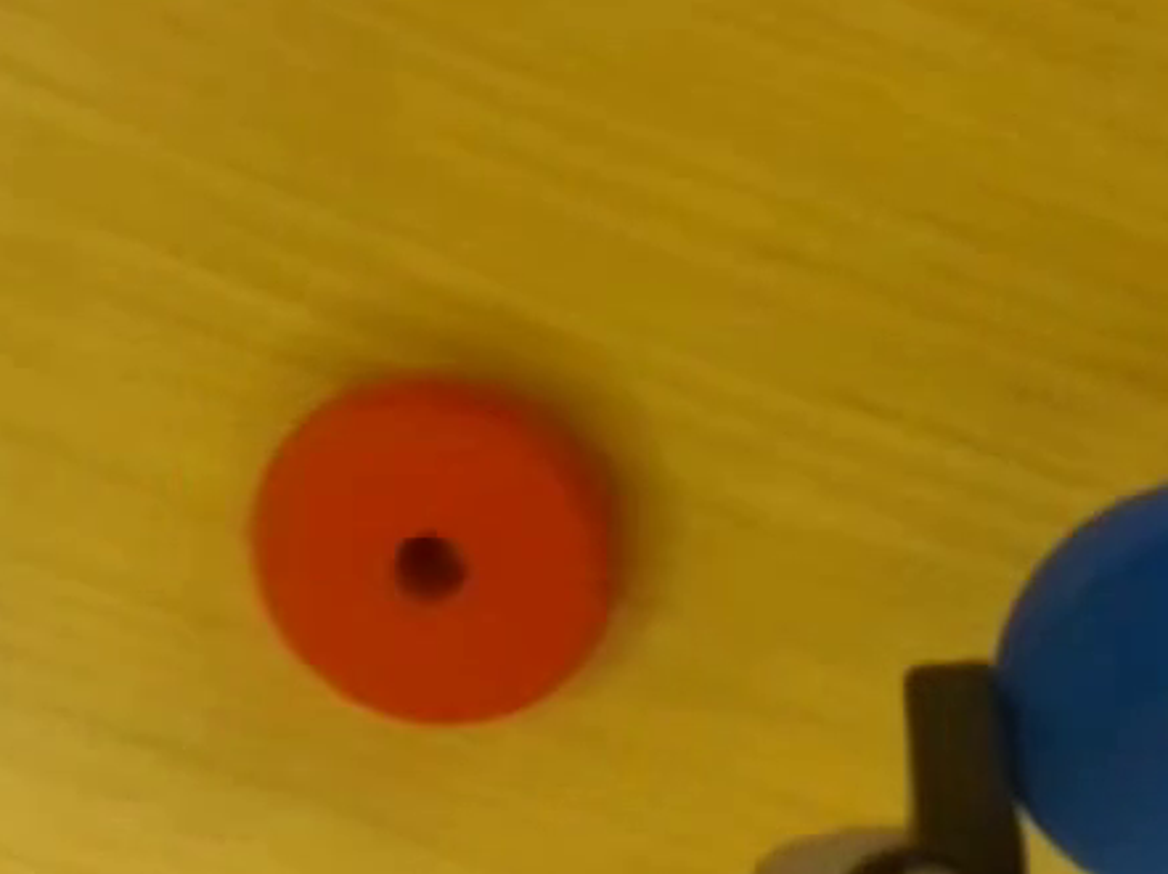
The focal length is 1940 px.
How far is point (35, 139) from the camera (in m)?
0.189
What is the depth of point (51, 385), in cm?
19.9
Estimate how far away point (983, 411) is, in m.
0.196
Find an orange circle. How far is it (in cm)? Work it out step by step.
Position in the image: (430, 520)
Edge pixels: (252, 550), (613, 550)
Apparent span = 613 − 252 = 361 px
Real span ≈ 3.6 cm
Distance from the camera = focal length × real span / apparent span = 1940 × 3.6 / 361 = 19.3 cm
